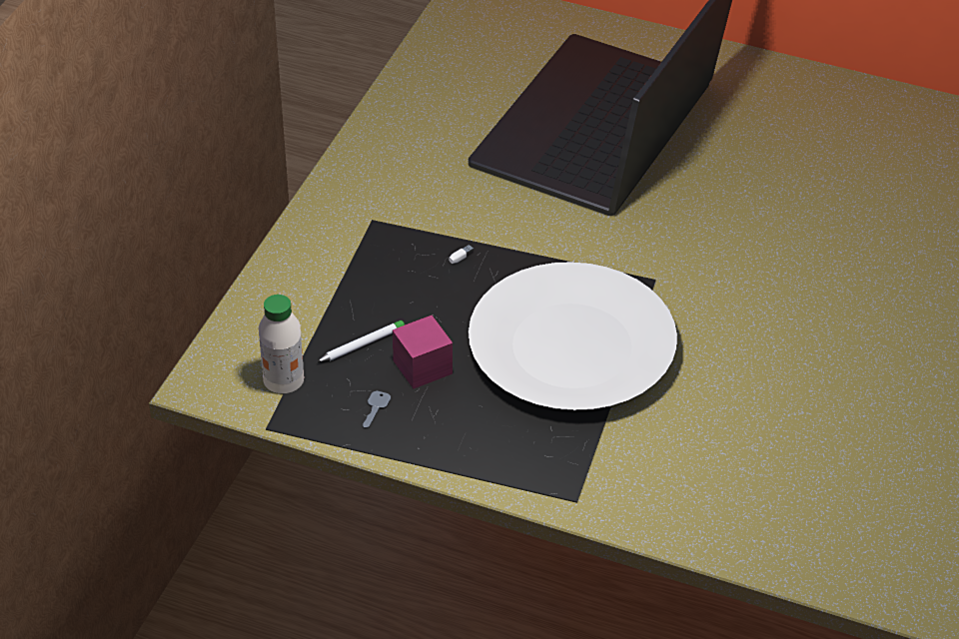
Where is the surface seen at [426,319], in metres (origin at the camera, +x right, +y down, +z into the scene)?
(-0.061, 0.001, 2.407)

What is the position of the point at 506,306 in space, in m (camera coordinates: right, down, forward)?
(0.032, -0.016, 2.478)

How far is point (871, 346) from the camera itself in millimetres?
2455

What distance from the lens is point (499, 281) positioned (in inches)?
99.49

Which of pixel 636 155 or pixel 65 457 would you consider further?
pixel 65 457

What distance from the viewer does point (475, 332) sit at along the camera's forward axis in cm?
243.4

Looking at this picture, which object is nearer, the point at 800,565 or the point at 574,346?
the point at 800,565

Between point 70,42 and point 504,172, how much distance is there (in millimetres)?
560

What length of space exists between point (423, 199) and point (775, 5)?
0.560m

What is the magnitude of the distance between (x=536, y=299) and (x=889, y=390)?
0.422 metres

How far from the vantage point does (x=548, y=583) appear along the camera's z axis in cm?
340.1

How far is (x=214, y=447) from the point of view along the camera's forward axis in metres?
3.426

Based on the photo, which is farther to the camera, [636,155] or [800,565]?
[636,155]

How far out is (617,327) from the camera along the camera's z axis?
246.6cm

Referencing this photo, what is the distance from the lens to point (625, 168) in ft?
8.382

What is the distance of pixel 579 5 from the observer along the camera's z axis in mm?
2924

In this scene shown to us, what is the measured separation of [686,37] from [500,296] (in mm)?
393
